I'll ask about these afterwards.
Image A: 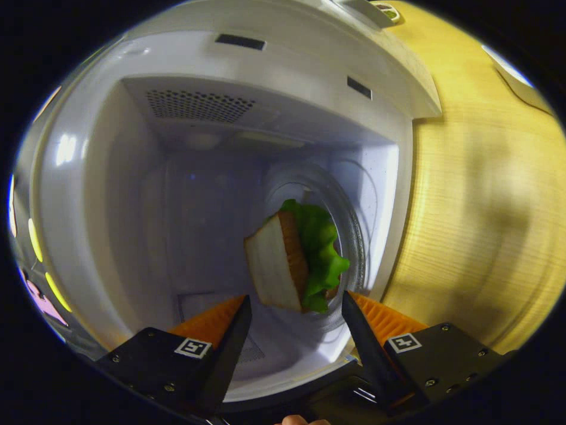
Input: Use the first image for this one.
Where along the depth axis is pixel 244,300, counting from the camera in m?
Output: Its depth is about 0.129 m.
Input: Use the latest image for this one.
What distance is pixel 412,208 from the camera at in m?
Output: Its depth is about 0.149 m.
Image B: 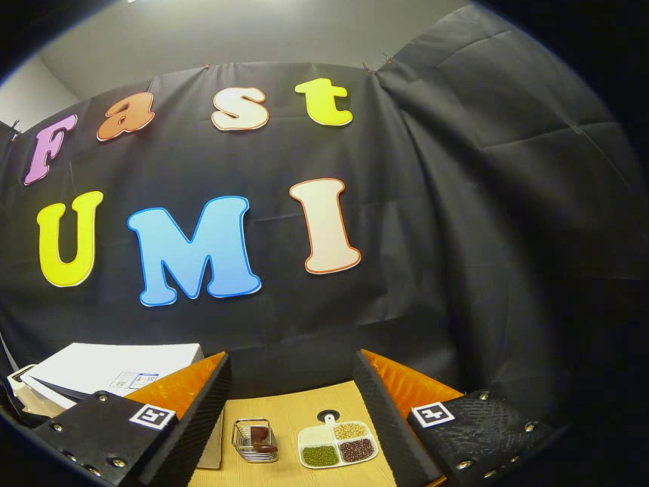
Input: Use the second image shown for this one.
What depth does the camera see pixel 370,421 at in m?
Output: Estimated at 0.390 m.
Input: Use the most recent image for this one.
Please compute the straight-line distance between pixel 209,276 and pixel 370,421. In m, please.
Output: Best guess: 0.590 m.
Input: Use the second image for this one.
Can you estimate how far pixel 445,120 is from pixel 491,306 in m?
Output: Straight line: 0.662 m.
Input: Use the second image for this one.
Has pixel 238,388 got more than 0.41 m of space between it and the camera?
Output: yes
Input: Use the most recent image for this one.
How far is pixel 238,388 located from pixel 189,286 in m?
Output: About 0.362 m.
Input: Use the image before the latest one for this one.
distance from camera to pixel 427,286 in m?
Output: The camera is 0.130 m from pixel 427,286.
